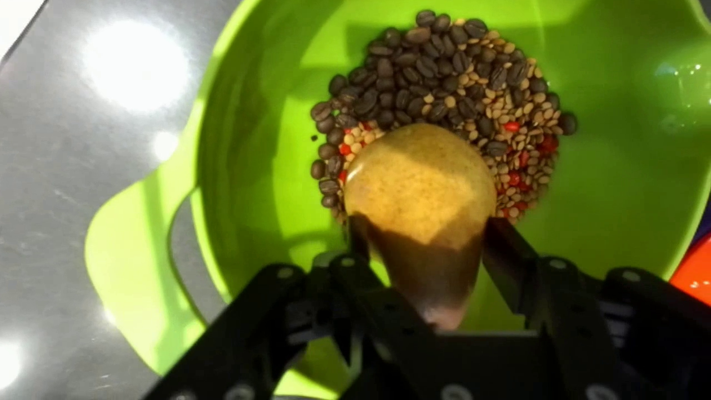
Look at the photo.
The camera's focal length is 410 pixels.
The pear at (422, 173) sits 16 cm from the camera.
Looking at point (63, 307) and the lime-green bowl at (250, 161), what sits nearer the lens is the lime-green bowl at (250, 161).
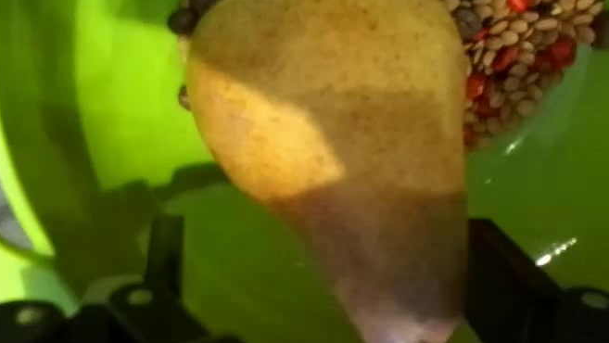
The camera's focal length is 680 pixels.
The pear at (339, 72) sits 14 cm from the camera.
Looking at point (297, 281) and point (524, 307), what sits nearer the lens is point (524, 307).
